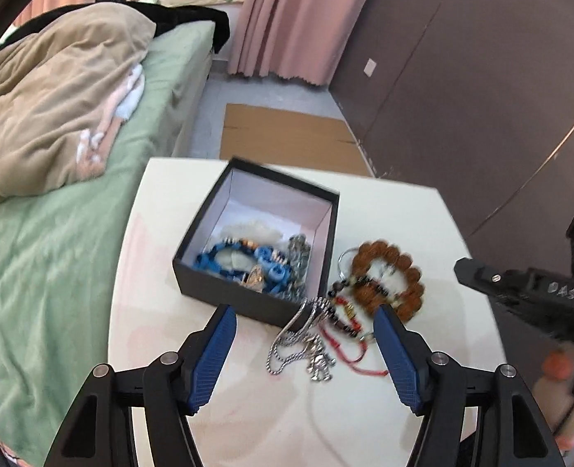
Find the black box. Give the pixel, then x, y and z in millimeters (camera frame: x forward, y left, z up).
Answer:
[256,301], at (166, 21, -45)

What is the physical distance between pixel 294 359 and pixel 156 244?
0.517 feet

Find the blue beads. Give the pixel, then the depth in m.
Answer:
[244,260], 0.216 m

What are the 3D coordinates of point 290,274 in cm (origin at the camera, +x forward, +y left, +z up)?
(21.3, -0.3, -3.5)

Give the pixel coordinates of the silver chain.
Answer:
[319, 360]

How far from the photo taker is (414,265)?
0.899 ft

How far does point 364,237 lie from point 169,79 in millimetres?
500

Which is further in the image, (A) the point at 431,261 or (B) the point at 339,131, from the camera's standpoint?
(B) the point at 339,131

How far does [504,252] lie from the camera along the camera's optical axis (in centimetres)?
49.0

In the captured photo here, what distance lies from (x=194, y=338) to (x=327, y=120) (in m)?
1.420

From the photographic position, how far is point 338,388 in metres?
0.179

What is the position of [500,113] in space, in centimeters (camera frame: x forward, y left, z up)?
(46.9, -59.7, 35.3)

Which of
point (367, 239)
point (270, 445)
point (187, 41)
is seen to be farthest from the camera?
point (187, 41)

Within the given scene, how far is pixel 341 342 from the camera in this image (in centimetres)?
20.4

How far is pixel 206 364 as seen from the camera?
0.076 meters

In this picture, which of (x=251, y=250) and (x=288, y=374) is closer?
(x=288, y=374)

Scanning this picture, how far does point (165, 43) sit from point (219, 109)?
23.26 inches

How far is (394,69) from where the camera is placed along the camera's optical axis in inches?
35.78

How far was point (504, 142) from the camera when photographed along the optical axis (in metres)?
0.472

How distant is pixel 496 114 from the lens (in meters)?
0.482
